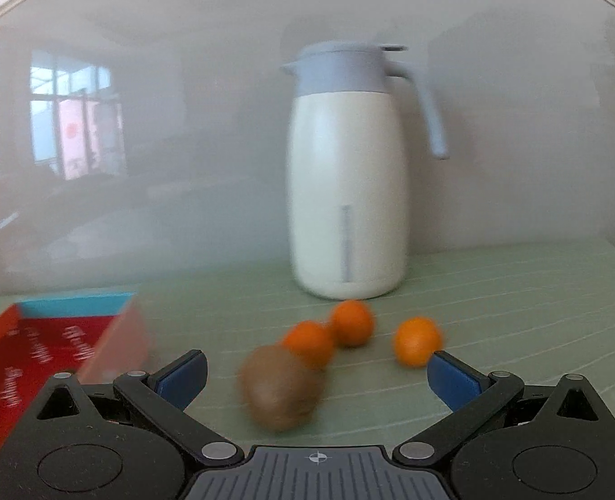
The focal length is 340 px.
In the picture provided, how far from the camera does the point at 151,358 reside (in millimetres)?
277

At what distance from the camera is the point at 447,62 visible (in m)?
0.395

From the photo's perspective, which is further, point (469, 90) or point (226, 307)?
point (469, 90)

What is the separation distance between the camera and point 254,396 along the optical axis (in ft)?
0.608

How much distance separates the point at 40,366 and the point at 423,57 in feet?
1.944

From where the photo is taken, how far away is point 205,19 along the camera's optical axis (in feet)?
1.191

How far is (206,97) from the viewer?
399 millimetres

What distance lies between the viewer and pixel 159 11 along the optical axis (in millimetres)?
352

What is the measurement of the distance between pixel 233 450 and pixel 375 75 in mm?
331

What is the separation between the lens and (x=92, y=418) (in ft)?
0.203

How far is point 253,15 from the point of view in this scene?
1.202 ft

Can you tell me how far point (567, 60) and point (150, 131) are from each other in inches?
26.90

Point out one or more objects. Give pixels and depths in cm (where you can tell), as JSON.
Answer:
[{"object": "brown kiwi", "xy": [280, 387], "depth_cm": 18.4}, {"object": "white jug", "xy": [348, 186], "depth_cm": 31.5}, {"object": "red tray", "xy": [30, 353]}]

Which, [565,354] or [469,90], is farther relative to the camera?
[469,90]

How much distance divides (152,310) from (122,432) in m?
0.338

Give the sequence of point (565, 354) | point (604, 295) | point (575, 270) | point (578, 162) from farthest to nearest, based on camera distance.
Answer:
point (578, 162), point (575, 270), point (604, 295), point (565, 354)

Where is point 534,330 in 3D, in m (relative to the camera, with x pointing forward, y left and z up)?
(0.264, -0.217, -0.073)

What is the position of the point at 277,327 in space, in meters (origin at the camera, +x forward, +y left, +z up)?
(0.318, 0.029, -0.074)
